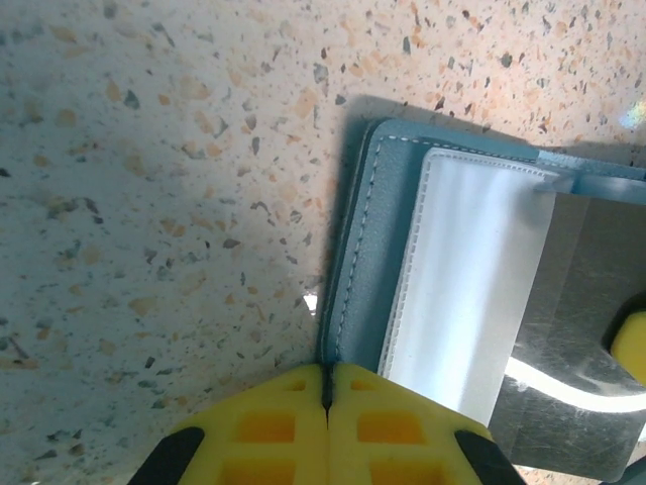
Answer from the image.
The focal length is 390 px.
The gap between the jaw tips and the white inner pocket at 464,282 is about four centimetres.
